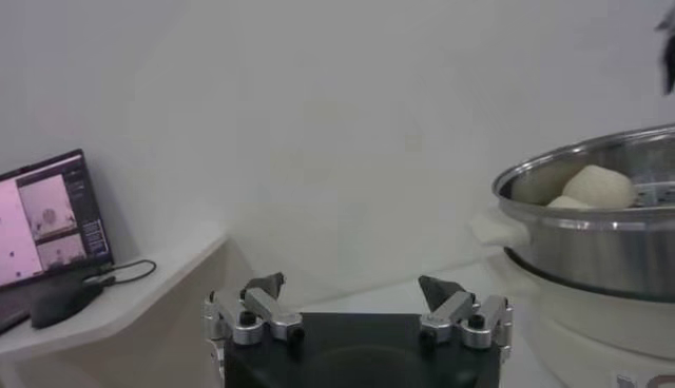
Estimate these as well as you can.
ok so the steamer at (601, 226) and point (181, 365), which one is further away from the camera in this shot Point (181, 365) is the farther one.
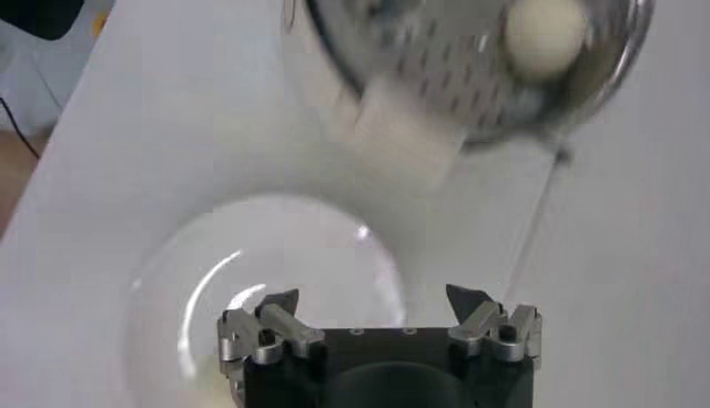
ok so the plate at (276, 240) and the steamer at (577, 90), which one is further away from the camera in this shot The plate is the farther one.
